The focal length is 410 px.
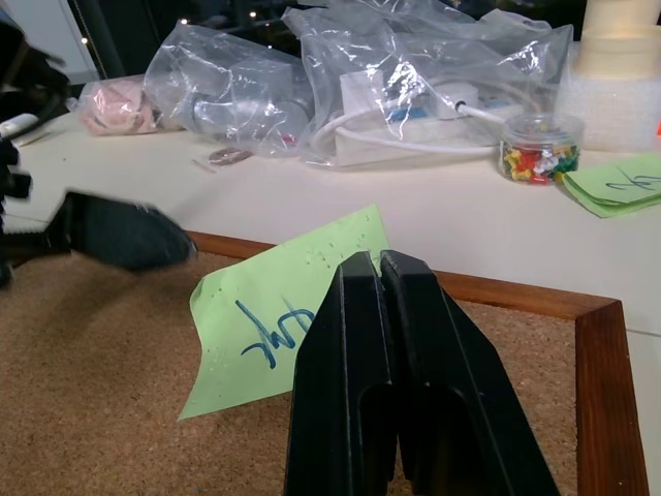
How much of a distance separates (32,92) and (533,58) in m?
0.351

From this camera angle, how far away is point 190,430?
0.162 metres

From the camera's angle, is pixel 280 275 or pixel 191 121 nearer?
pixel 280 275

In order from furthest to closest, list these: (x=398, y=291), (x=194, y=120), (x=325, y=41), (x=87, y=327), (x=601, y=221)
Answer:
(x=194, y=120) → (x=325, y=41) → (x=601, y=221) → (x=87, y=327) → (x=398, y=291)

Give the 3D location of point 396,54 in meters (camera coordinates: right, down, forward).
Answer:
(0.059, -0.163, 0.343)

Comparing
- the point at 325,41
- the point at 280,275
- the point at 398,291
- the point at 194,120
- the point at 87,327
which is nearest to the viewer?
the point at 398,291

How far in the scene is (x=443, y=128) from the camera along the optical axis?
35.5 cm

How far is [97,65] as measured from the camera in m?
1.008

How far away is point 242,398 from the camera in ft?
0.401

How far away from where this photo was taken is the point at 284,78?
453 mm

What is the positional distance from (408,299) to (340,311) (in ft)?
0.041

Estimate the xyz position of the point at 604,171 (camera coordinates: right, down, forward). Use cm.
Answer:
(20.4, -5.5, 29.5)

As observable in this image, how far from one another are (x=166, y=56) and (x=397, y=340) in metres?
0.533

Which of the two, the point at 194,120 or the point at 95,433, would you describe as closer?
the point at 95,433

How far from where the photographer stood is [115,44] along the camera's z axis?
1.001m

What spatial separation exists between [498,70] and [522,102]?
0.036 metres

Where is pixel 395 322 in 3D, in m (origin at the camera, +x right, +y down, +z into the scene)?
(0.012, 0.014, 0.072)

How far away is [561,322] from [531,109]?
23.3cm

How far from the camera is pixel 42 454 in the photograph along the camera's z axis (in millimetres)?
160

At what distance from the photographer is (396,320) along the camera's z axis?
0.071 m

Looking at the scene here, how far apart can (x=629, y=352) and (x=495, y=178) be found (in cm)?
19.2

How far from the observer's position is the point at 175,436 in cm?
16.0

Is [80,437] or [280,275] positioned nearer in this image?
[280,275]
